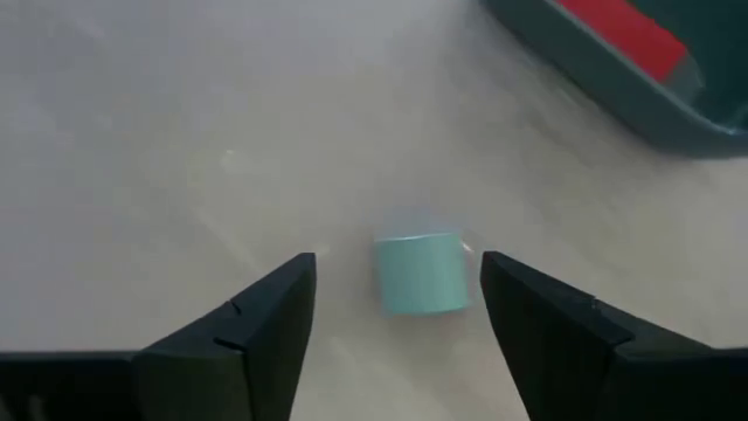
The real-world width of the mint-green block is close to 4 cm.
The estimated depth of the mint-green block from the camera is 16 cm.
